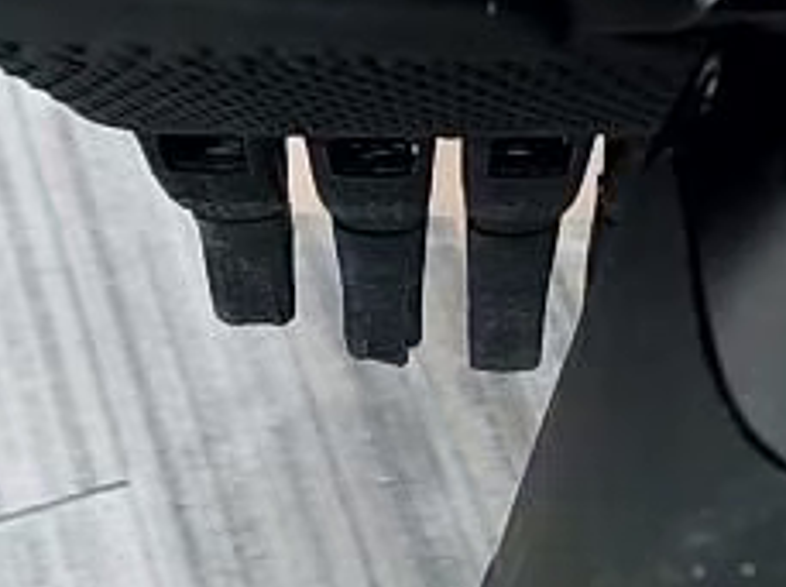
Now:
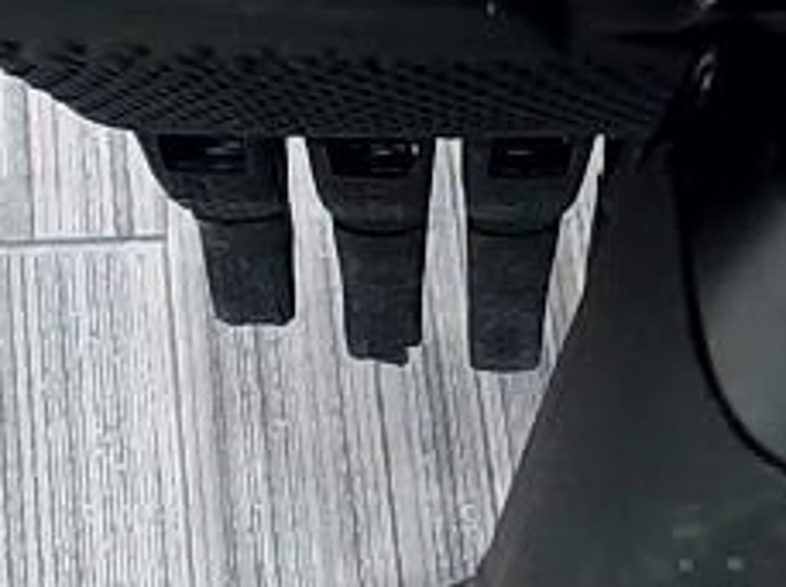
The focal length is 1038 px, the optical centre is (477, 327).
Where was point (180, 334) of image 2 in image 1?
[164, 575]
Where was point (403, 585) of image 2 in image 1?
out of view
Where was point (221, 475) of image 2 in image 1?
out of view
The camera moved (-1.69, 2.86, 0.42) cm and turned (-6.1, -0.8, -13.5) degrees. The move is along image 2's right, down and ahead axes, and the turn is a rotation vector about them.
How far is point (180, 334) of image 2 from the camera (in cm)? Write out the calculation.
Match in image 1: (164, 575)
Lens distortion: small
Without the rotation = (164, 575) rotated by (6.1, 0.8, 13.5) degrees = (149, 385)
Shift in y = 385 - 334 = 51 px
Pixels from centre = 385 - 327 = 58 px
Depth = (focal length × move down - pixels from centre × move ahead) / shift = (1038 × 2.86 - 58 × 0.42) / 51 = (2968.68 - 24.36) / 51 = 2944.32 / 51 = 57.7 cm
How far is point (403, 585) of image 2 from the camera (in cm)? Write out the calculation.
Match in image 1: out of view, so can't triangulate
Estimated depth ≈ 57.8 cm
